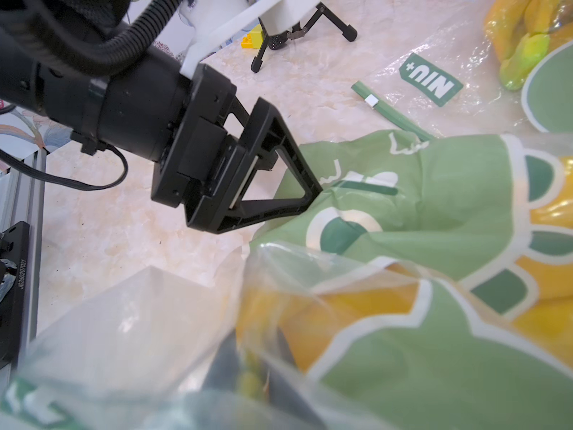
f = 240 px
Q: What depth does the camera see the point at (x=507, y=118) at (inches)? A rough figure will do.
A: It's about 10 inches away.
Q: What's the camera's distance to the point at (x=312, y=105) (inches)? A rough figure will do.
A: Estimated at 13 inches.
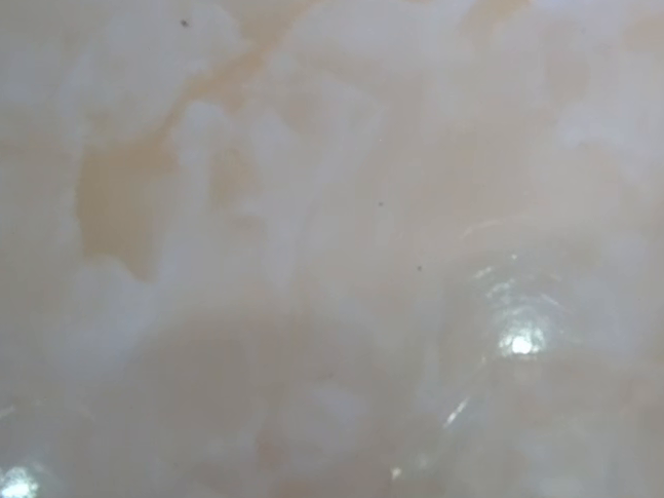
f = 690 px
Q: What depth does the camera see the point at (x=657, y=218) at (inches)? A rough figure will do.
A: It's about 4 inches away.
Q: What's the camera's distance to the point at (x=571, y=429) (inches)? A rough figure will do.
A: Estimated at 4 inches.
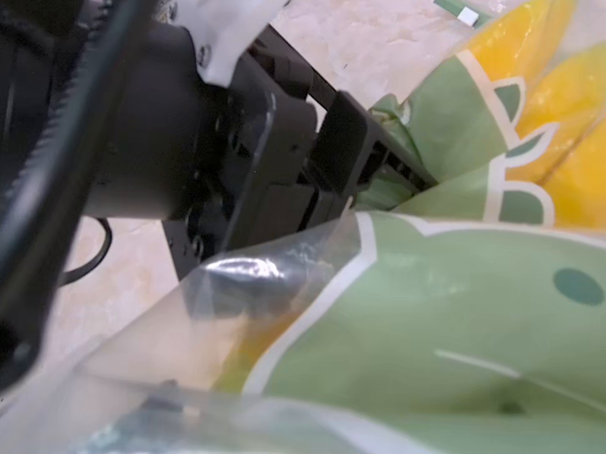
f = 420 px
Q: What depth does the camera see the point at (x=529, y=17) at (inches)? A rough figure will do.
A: It's about 6 inches away.
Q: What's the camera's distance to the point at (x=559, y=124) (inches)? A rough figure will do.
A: Estimated at 6 inches.
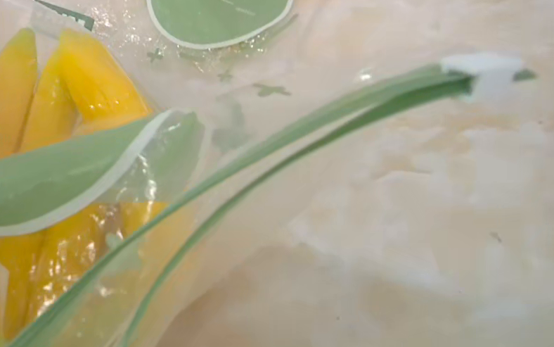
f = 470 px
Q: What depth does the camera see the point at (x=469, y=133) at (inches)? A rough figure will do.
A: It's about 11 inches away.
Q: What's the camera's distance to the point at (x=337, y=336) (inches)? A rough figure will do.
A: Estimated at 9 inches.
